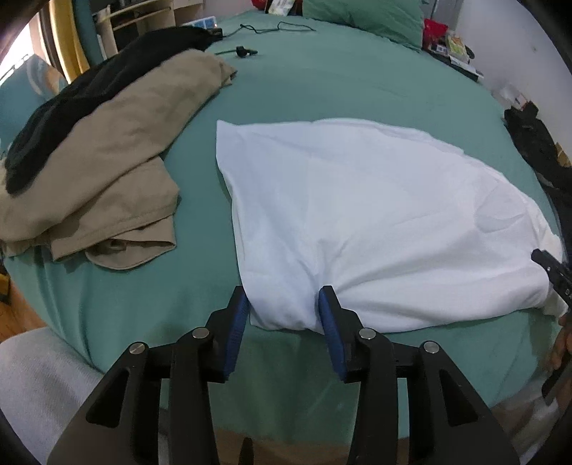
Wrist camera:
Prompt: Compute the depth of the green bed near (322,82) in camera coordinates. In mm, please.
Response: 266 millimetres or so.

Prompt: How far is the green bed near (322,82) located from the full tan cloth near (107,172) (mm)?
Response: Roughly 296 millimetres.

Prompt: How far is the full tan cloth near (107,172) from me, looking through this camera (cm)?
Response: Estimated at 12 centimetres.

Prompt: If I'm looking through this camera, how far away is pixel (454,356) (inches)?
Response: It's about 4 inches away.

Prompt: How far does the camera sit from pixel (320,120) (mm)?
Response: It's roughly 210 millimetres from the lens.

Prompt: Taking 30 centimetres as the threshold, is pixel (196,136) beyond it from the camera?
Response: no

